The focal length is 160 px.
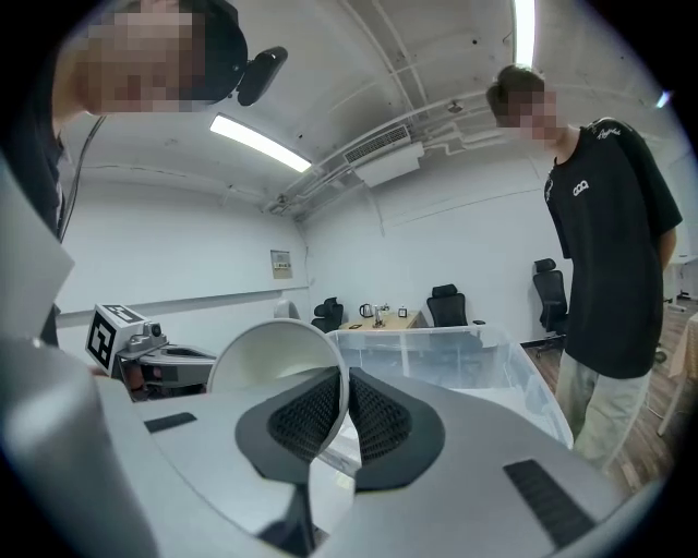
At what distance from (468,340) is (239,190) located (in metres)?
2.93

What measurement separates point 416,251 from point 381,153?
1.49 metres

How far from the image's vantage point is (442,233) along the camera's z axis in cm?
217.7

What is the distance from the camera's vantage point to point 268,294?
2702 millimetres

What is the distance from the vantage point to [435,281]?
7.441 feet

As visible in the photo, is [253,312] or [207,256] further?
[253,312]

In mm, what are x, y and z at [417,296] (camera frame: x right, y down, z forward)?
(1083, 195, 2414)

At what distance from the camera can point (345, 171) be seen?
7.628 ft

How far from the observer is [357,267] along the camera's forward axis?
2.91m

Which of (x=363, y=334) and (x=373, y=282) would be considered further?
(x=373, y=282)

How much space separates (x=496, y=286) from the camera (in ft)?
5.92

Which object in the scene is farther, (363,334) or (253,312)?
(253,312)

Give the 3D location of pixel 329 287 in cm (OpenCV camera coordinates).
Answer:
(-32.8, 5.7, 321.8)

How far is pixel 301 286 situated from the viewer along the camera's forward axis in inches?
129.83

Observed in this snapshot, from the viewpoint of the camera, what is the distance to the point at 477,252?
1.94 m

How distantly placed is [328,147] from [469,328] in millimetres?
2913

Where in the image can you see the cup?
[278, 354]

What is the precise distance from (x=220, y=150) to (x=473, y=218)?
356.0 centimetres
